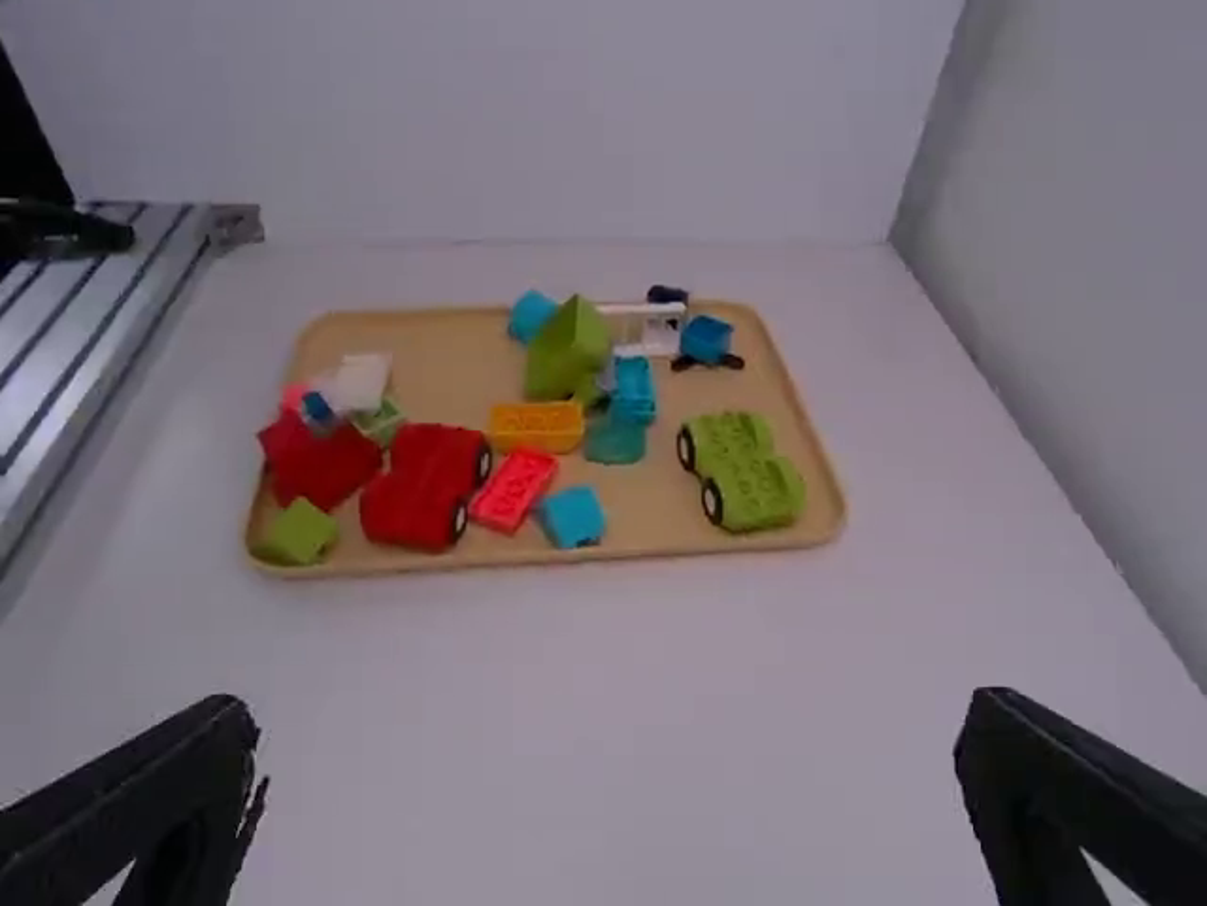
(1) Give the depth of the rectangular tray at [459, 363] relative to the camera. I need it in centimeters. Roughly is fine. Answer in JSON.
Solution: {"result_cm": 58}
(2) Can the hand, opened 6 cm, get around the bright-blue block at [568, 514]? Answer in JSON.
Solution: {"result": true}
(3) What is the distance between the camera and the car at [417, 504]? I need it in centimeters. Roughly is fine. Answer in JSON.
Solution: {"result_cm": 44}
(4) How wide does the hand have to open to take the car at [417, 504]? I need it in centimeters. Roughly is fine. Answer in JSON.
Solution: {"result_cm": 6}
